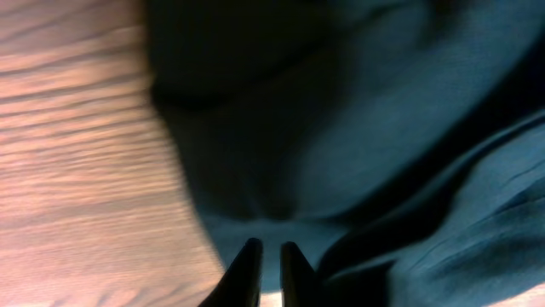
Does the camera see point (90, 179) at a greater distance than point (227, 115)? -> Yes
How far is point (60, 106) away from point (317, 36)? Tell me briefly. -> roughly 10.1 cm
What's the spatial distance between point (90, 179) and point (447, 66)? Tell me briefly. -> 16.1 cm or so.
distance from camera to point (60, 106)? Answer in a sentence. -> Its depth is about 10.6 cm.
